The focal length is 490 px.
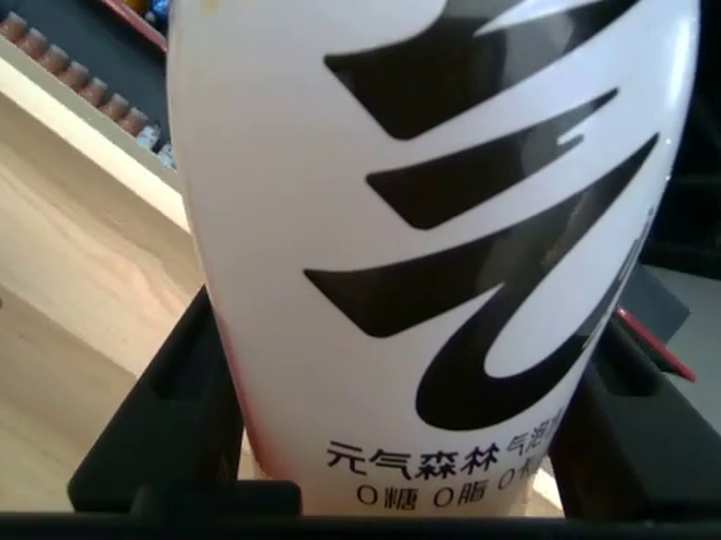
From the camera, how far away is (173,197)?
13.22 inches

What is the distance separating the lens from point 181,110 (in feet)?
0.19

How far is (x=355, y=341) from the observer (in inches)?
2.44

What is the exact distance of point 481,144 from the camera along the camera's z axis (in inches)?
2.00

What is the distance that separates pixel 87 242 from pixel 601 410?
1.425 feet

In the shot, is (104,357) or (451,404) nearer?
(451,404)

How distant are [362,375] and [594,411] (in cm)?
4.0

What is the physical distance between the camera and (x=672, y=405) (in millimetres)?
77

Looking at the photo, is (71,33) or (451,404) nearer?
(451,404)

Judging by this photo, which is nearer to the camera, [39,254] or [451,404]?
[451,404]

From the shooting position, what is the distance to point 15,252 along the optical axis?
0.41 m

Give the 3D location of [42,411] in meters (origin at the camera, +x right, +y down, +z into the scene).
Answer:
(-0.211, 0.094, 0.320)

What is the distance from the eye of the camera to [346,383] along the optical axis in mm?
66

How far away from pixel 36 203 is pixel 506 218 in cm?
45.6

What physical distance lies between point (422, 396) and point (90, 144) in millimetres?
332

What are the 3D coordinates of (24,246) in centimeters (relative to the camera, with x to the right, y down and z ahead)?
(-28.5, -2.0, 40.9)

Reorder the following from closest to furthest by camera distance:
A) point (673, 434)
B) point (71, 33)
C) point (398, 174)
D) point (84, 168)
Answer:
point (398, 174), point (673, 434), point (84, 168), point (71, 33)

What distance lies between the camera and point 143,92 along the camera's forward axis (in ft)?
5.12

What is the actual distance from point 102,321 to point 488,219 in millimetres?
443

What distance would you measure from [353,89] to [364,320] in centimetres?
2.7

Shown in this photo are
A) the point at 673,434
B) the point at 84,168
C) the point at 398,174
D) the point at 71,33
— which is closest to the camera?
the point at 398,174

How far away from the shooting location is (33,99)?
311 mm

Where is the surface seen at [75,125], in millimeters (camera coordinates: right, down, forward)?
(-186, -95, 316)
